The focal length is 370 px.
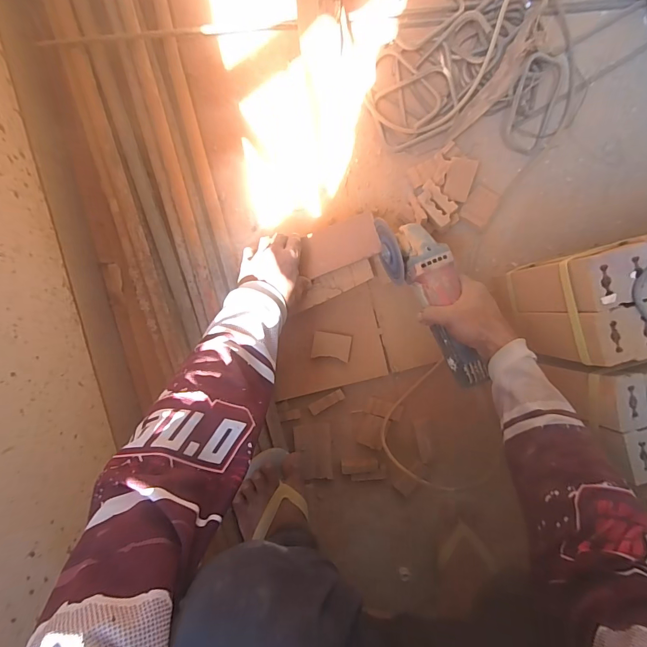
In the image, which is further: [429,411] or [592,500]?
[429,411]

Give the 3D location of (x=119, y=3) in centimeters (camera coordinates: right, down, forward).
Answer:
(-29.5, -46.0, 58.1)

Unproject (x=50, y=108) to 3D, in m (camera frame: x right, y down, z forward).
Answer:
(-0.399, -0.313, 0.580)

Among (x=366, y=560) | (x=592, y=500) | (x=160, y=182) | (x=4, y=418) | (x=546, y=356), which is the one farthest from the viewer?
(x=366, y=560)

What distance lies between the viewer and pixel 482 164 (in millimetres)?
635

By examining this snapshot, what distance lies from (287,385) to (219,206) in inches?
12.16

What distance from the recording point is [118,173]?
1.894 feet

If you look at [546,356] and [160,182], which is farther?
[160,182]

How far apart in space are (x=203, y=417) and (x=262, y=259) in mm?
239

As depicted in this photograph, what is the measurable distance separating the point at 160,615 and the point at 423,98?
72.0 cm

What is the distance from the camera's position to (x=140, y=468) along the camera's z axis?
11.39 inches

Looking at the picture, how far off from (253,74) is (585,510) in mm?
738

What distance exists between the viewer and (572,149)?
24.75 inches

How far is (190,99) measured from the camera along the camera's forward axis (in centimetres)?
61.3

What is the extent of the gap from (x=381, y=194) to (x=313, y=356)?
0.959ft

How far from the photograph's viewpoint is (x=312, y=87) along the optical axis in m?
0.604

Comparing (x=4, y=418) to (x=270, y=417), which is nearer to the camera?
(x=4, y=418)

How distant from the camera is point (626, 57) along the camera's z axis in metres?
0.637

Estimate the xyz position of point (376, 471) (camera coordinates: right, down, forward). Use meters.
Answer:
(0.091, 0.256, 0.628)

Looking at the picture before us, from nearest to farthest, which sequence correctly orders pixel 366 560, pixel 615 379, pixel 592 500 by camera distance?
pixel 592 500 → pixel 615 379 → pixel 366 560

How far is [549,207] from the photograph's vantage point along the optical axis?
63.6 centimetres

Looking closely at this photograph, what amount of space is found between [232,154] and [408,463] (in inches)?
23.00

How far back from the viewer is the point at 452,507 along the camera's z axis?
60.7cm
